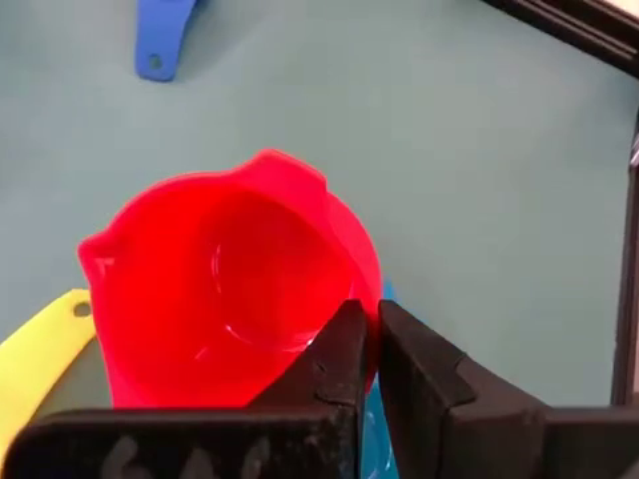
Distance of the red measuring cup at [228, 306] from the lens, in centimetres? 14.3 centimetres, roughly.
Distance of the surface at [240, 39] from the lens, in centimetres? 34.6 centimetres, roughly.
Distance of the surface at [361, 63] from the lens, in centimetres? 36.4 centimetres, roughly.
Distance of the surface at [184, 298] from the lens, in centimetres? 13.5 centimetres, roughly.
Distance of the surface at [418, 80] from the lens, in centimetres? 36.9 centimetres, roughly.
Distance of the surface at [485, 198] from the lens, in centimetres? 33.7 centimetres, roughly.
